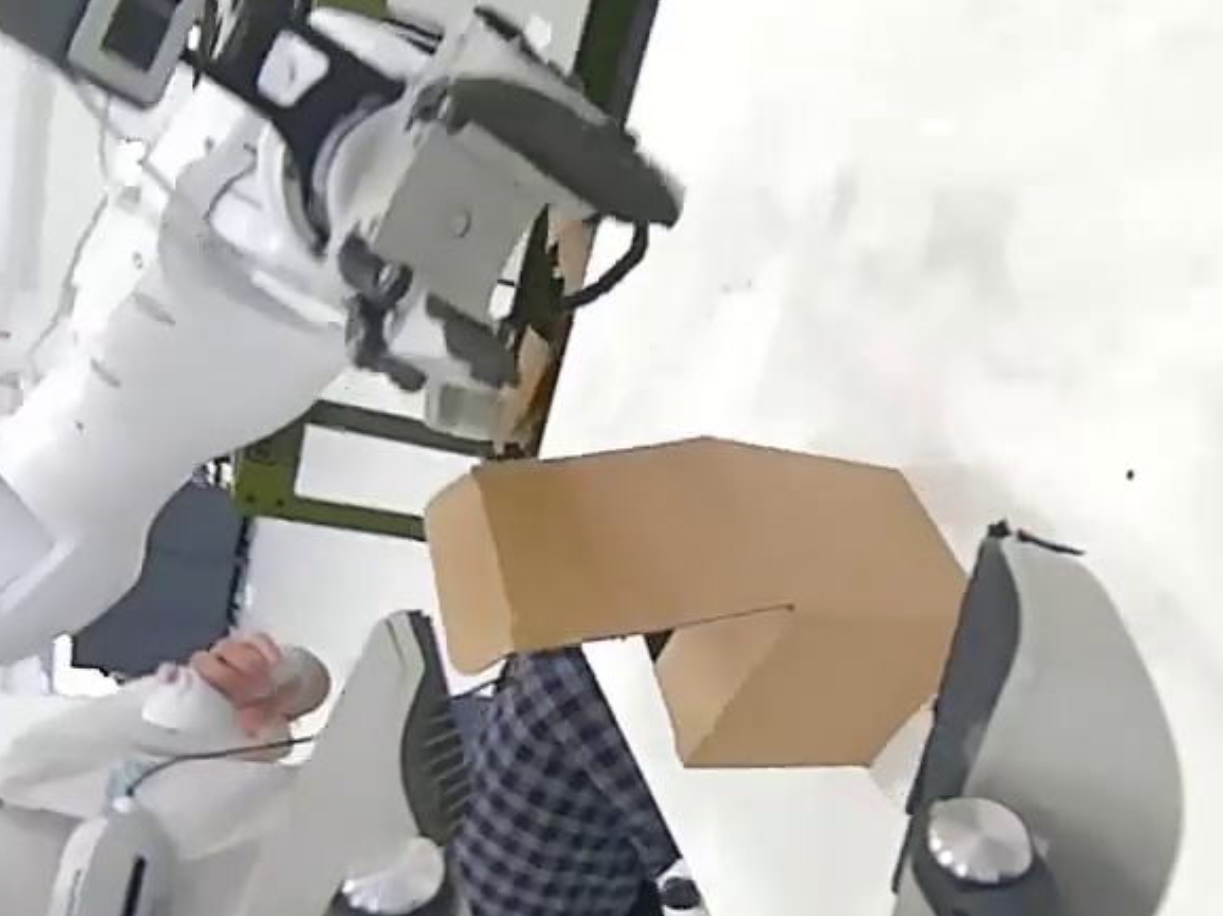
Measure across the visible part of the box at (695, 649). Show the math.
Physical span ≈ 10.7 cm
Endpoints: (695, 441), (695, 764)
Span in pixels = 764 - 441 = 323 px
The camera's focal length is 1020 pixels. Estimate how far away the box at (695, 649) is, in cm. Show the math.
Distance = focal length × physical span / span in pixels = 1020 × 10.7 / 323 = 33.8 cm
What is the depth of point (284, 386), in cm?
44.4
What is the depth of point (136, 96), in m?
0.247
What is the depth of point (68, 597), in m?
0.494
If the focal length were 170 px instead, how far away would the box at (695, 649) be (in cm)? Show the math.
Distance = focal length × physical span / span in pixels = 170 × 10.7 / 323 = 5.6 cm
